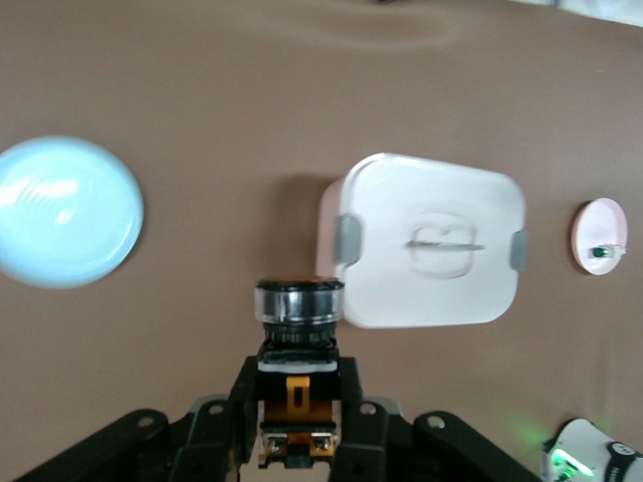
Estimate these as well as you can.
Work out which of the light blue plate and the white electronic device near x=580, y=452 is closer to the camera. the light blue plate
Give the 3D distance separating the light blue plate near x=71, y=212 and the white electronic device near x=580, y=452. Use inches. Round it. 44 inches
